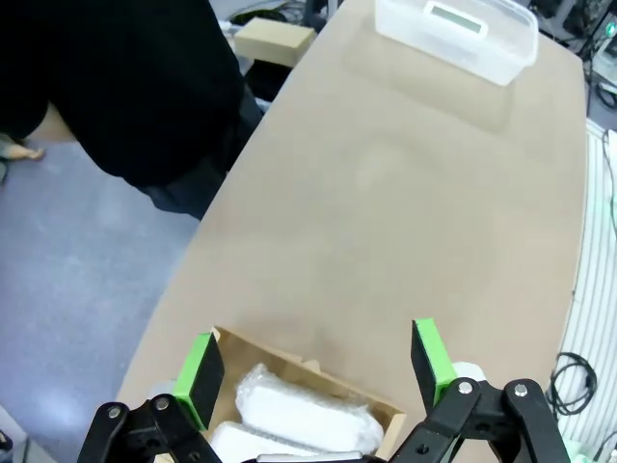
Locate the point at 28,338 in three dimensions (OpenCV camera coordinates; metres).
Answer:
(-1.485, 0.527, 1.345)

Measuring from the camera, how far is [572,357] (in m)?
0.551

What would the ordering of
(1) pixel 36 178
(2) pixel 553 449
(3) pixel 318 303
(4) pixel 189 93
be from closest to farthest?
(2) pixel 553 449, (3) pixel 318 303, (4) pixel 189 93, (1) pixel 36 178

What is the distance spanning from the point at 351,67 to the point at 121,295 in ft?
4.503

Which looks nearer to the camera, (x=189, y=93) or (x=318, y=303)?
(x=318, y=303)

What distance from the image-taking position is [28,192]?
5.221 feet

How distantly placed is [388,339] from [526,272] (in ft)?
0.818

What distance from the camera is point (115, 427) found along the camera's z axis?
7.9cm

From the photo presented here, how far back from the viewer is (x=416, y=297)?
473 millimetres

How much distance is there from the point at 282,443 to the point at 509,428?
33.8 cm

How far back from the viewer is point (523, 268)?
0.481m

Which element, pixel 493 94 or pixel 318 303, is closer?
pixel 318 303

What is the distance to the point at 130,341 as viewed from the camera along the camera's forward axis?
1.353 m

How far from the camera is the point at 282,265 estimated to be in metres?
0.489

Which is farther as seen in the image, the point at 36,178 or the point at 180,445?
the point at 36,178

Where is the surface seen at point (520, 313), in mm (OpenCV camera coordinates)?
(316, 117, 461)

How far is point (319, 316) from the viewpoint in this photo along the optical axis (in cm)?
46.8

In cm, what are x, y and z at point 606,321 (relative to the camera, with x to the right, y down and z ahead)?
(66.4, 19.0, 57.3)

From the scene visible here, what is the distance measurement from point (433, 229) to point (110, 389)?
1.503 metres

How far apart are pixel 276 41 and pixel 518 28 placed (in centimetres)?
120.9

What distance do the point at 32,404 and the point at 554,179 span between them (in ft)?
7.337

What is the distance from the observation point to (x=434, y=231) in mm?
500

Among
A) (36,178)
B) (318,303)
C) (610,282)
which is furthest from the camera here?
(36,178)
